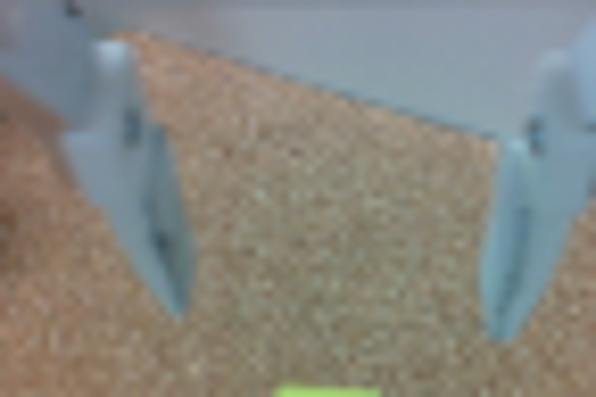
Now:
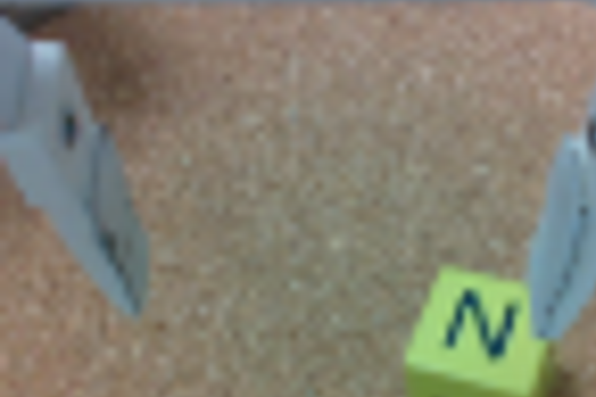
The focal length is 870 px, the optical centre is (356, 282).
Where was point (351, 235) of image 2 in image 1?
[207, 359]
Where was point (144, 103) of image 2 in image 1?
[3, 258]
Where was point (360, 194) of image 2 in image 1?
[212, 318]
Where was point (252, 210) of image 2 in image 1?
[113, 349]
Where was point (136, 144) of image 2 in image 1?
out of view
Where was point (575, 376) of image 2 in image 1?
out of view
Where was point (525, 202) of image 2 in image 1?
[360, 305]
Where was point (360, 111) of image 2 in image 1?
[206, 239]
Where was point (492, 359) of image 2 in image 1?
out of view
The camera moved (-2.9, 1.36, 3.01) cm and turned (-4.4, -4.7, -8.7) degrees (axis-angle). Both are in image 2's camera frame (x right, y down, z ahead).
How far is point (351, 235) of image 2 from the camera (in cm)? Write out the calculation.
Same point in image 1: (207, 359)
Lens distortion: small
Corrected for the turn = (207, 359) rotated by (4.4, 4.7, 8.7) degrees = (275, 274)
Shift in x = 275 - 351 = -76 px
Pixels from centre = 275 - 356 = -81 px
Depth = (focal length × move right - pixels from centre × move ahead) / shift = (870 × (-2.9) - (-81) × 3.01) / (-76) = (-2523 - (-243.81)) / (-76) = -2279.19 / (-76) = 30.0 cm
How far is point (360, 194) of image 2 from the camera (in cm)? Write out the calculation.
Same point in image 1: (212, 318)
Lens distortion: small
Corrected for the turn = (212, 318) rotated by (4.4, 4.7, 8.7) degrees = (285, 235)
Shift in x = 285 - 360 = -75 px
Pixels from centre = 285 - 356 = -71 px
Depth = (focal length × move right - pixels from centre × move ahead) / shift = (870 × (-2.9) - (-71) × 3.01) / (-75) = (-2523 - (-213.71)) / (-75) = -2309.29 / (-75) = 30.8 cm
